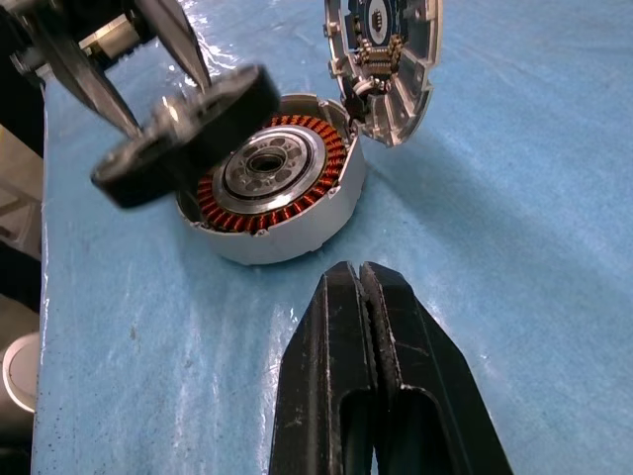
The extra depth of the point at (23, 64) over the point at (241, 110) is 4.5 centimetres.
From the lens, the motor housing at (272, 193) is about 17.9 centimetres away.
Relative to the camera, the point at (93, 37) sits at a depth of 17.2 centimetres.
